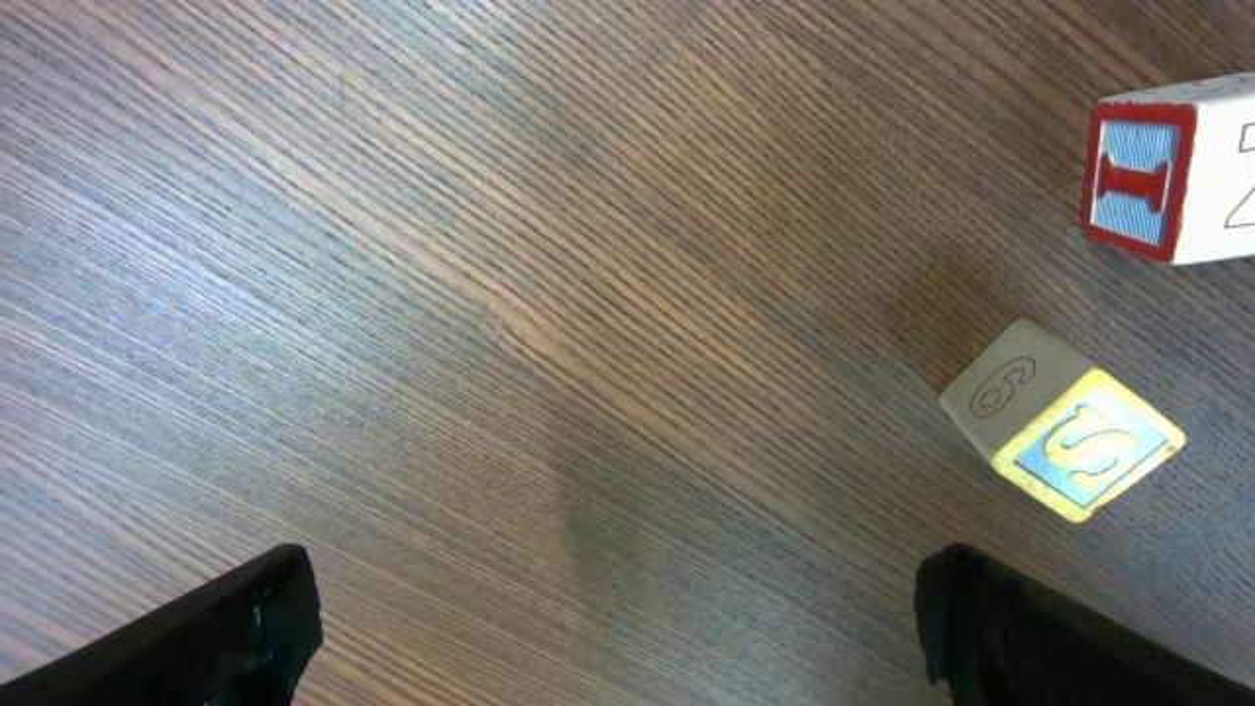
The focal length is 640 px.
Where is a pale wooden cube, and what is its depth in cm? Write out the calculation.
Position in the image: (1069, 434)
Opposite edges: (1014, 481), (1099, 371)
Size in the image = sqrt((1099 - 1014)^2 + (481 - 371)^2) = 139 px
True size ≈ 2.9 cm
Distance = focal length * true size / size in the image = 640 * 2.9 / 139 = 13.4 cm
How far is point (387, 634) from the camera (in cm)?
21.6
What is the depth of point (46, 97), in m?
0.153
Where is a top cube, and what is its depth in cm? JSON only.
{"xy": [1169, 169], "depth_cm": 11.7}
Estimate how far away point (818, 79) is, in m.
0.140
